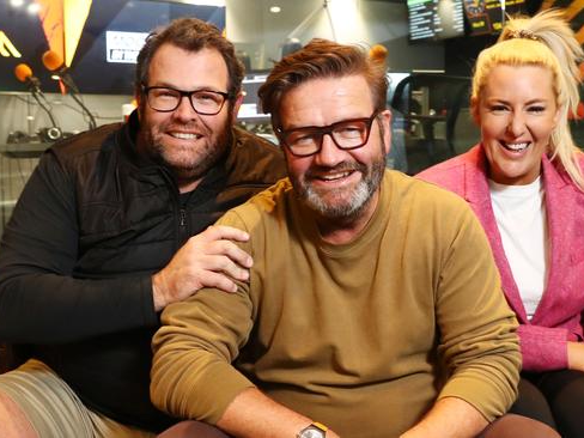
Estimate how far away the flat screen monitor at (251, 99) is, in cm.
466.4
